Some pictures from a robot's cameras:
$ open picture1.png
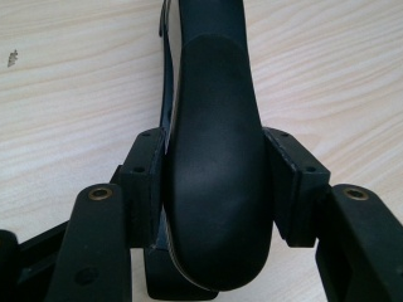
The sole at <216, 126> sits 0.10 m from the camera.
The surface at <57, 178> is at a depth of 0.17 m.
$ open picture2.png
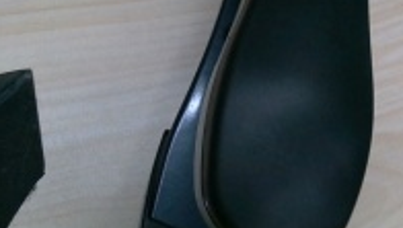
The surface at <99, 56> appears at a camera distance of 0.19 m.
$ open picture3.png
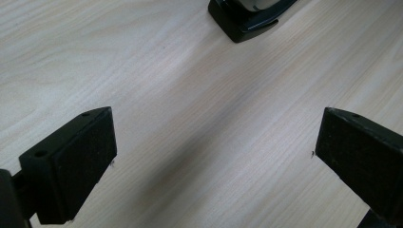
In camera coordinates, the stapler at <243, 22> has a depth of 0.17 m.
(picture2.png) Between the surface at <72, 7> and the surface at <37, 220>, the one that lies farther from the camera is the surface at <72, 7>.
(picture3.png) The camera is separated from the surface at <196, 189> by 0.15 m.
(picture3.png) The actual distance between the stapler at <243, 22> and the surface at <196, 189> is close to 0.14 m.
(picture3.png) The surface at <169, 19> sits 0.18 m from the camera.
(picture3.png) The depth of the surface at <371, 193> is 0.07 m.
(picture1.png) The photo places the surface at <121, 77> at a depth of 0.20 m.
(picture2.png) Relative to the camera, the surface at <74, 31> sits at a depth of 0.20 m.
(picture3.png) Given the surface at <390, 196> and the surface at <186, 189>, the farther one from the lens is the surface at <186, 189>.
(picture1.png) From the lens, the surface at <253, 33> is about 0.25 m away.
